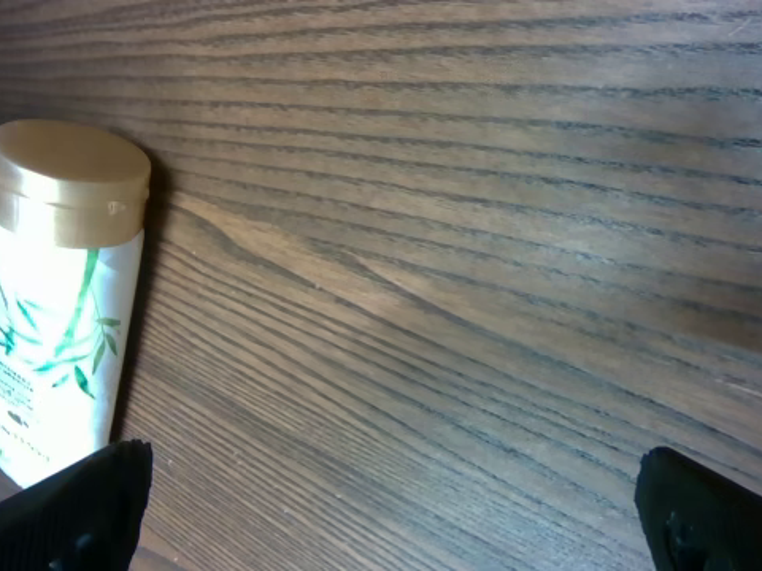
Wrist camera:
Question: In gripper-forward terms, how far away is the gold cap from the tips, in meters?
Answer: 0.099 metres

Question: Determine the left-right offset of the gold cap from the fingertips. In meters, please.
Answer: Left by 0.110 metres

